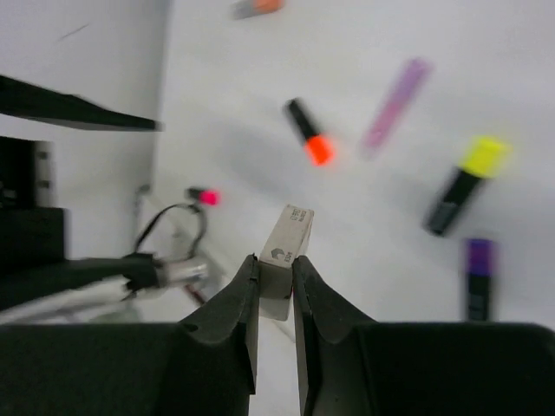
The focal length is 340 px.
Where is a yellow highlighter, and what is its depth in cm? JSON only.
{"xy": [479, 166], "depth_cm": 31.0}
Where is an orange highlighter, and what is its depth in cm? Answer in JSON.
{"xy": [316, 145], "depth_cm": 44.6}
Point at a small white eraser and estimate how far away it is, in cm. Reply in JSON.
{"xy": [286, 244], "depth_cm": 14.8}
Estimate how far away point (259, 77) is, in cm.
53.6
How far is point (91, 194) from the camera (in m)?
0.88
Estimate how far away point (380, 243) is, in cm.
40.7
